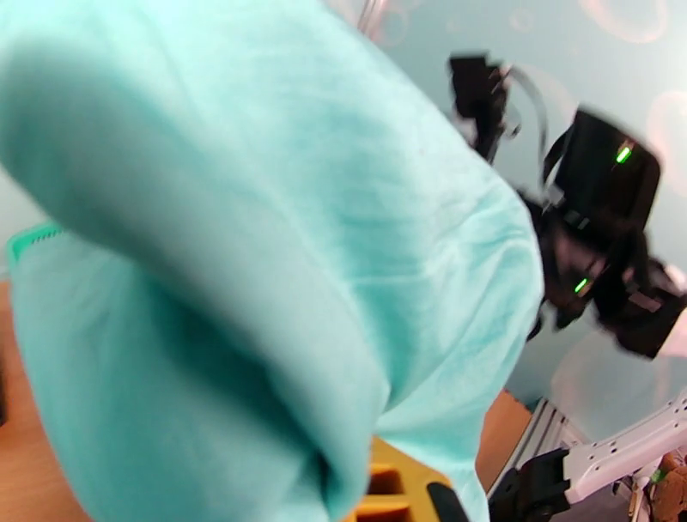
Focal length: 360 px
Determine whether pixel [528, 493] or pixel [544, 230] is closer to the camera.
pixel [544, 230]
Need depth of pixel [554, 405] from the camera. Report lengths in mm. No need to be exact. Leave out the unit.
575
Distance of pixel [501, 473] from the lens, in mm? No need to be exact. Leave out the unit.
425
I'm trying to tell which is farther from the camera, pixel [567, 302] or pixel [550, 72].
pixel [550, 72]
What depth does the camera see pixel [591, 260] at, in mm? No need to be exact. Leave out the unit.
168
Distance, pixel [591, 260] to pixel [567, 302], in mm? No need to be exact. Leave out the unit.
32
